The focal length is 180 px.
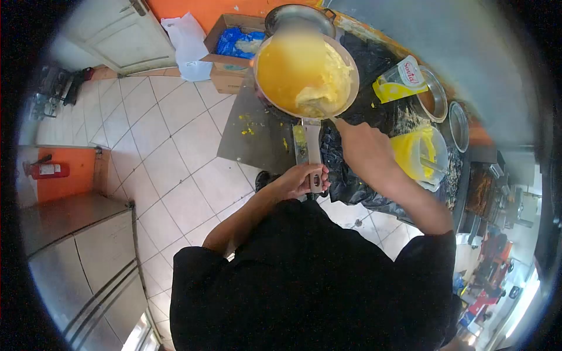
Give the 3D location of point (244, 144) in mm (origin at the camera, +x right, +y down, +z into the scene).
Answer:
(-165, -138, 627)

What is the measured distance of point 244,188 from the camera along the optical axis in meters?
1.399

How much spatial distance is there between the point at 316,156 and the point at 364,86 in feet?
1.614

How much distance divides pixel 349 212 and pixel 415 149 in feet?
3.720

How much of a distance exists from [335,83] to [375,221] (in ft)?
5.080

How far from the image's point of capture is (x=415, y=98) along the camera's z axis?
2.268 feet

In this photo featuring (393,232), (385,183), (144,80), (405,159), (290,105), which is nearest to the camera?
(385,183)

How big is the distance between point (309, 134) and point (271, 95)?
14.7 cm

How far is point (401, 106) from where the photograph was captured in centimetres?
69.6

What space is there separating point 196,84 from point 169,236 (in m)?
1.367

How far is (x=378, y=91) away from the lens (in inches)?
25.38

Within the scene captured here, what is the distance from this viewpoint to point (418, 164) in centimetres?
51.7

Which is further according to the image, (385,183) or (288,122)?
(288,122)

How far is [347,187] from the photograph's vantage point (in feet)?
2.153

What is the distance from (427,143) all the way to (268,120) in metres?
0.634

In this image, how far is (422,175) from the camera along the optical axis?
0.515m

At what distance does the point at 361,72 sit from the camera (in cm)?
64.6

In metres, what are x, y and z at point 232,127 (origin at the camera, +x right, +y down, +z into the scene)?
(-0.206, -0.200, 0.606)

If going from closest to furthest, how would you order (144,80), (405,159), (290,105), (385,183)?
(385,183) → (290,105) → (405,159) → (144,80)

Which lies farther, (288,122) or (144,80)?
(144,80)

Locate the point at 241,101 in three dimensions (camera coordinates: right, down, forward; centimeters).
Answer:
(-17.6, -29.4, 59.2)

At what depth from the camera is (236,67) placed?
903 millimetres
